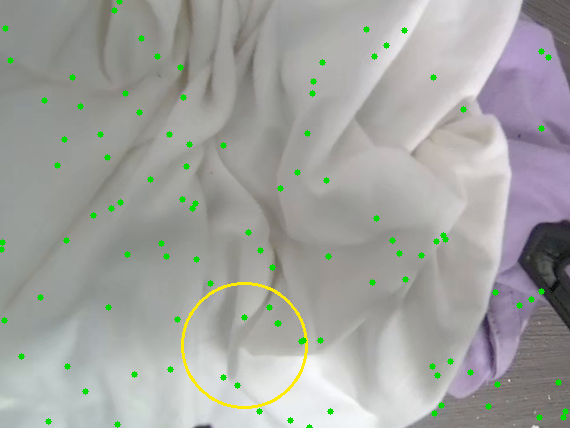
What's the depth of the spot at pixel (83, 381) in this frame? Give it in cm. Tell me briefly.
Roughly 17.9 centimeters from the viewpoint.
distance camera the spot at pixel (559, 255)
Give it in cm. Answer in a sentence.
I'd say 10.9 centimeters.
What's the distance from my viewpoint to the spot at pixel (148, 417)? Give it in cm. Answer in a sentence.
That's 17.9 centimeters.
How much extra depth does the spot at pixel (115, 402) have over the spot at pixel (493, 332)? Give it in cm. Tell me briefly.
5.4 centimeters farther.
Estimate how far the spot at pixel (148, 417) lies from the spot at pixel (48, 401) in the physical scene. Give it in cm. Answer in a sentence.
I get 3.7 centimeters.
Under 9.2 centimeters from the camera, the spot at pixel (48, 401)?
no
